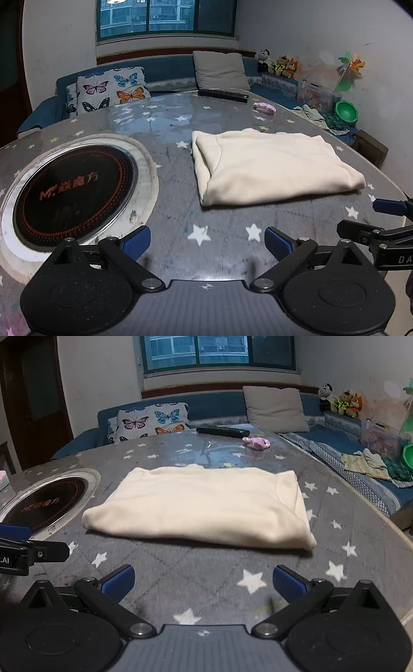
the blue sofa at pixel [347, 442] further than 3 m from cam No.
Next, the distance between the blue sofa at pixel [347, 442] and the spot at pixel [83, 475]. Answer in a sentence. The segment joining the blue sofa at pixel [347, 442] and the spot at pixel [83, 475] has a length of 1.90 m.
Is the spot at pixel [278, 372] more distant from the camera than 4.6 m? No.
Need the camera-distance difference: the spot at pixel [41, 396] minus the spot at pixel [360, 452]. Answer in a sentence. Relative to the spot at pixel [360, 452], the spot at pixel [41, 396] is further back by 0.41 m.
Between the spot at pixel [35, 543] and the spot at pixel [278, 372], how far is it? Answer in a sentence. The segment joining the spot at pixel [278, 372] and the spot at pixel [35, 543] has a length of 3.06 m.
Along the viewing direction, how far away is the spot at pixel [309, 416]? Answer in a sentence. The spot at pixel [309, 416] has a depth from the camera of 1.93 m.
